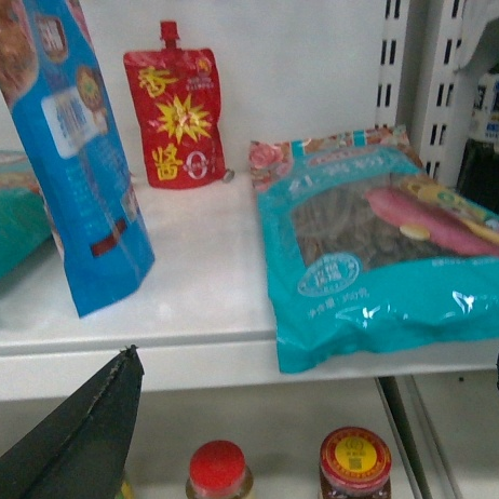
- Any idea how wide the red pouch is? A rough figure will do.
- About 10 centimeters
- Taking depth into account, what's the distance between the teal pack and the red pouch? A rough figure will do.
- About 32 centimeters
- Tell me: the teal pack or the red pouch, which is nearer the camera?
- The teal pack
